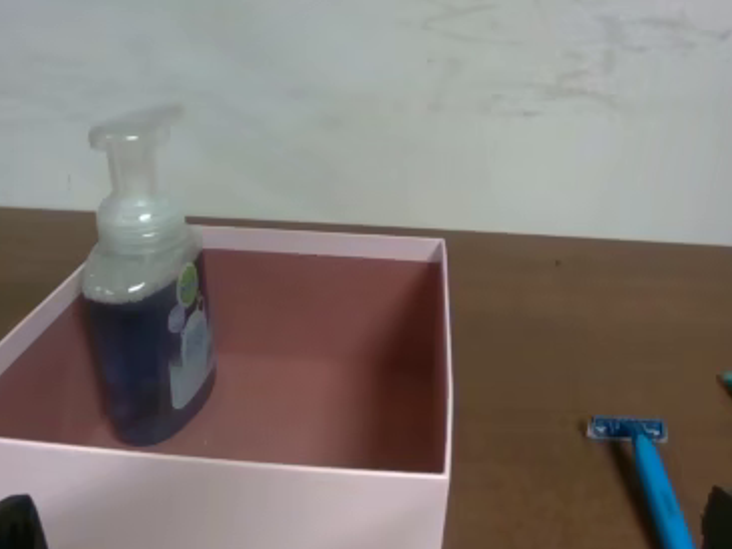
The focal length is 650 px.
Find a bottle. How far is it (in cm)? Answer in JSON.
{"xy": [143, 273], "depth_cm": 31.3}
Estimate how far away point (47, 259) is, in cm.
56.4
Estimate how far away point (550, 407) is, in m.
0.394
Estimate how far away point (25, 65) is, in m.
0.595
